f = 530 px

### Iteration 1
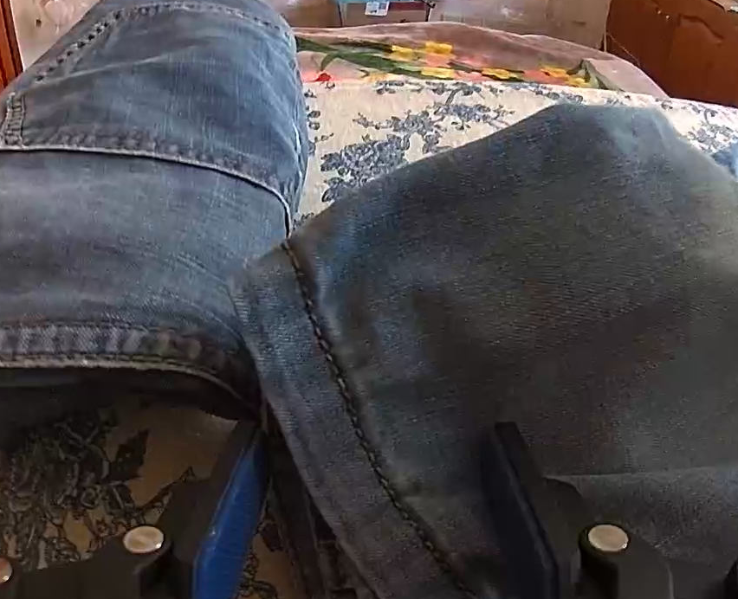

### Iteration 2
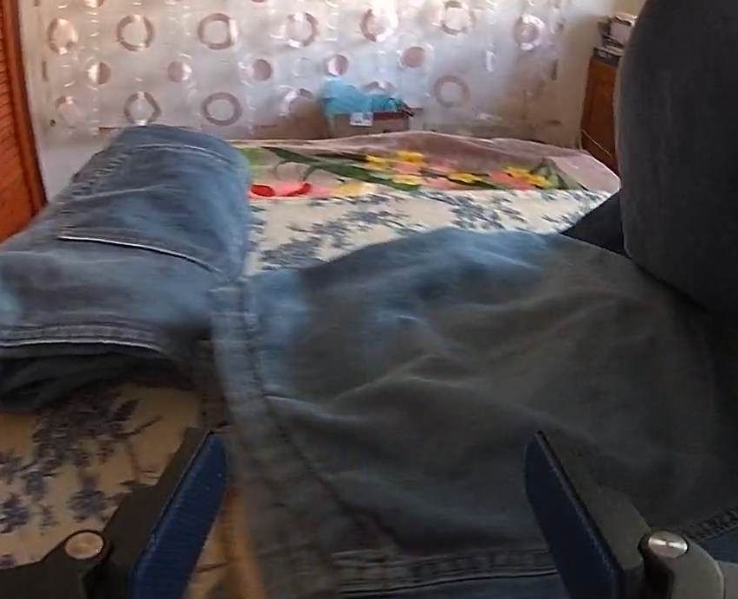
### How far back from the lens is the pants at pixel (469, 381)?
Around 227 millimetres.

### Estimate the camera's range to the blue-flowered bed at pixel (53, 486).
Around 209 millimetres.

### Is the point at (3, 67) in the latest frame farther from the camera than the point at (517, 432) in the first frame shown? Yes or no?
Yes.

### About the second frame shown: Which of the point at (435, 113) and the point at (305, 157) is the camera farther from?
The point at (435, 113).

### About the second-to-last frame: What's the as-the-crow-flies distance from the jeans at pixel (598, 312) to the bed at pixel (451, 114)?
Around 209 millimetres.

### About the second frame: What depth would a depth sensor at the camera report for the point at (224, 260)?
Around 306 millimetres.

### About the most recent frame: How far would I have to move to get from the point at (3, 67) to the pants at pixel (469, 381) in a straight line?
Around 1203 millimetres.

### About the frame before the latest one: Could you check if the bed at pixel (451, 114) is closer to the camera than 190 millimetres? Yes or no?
No.

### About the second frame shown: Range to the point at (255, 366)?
Around 232 millimetres.

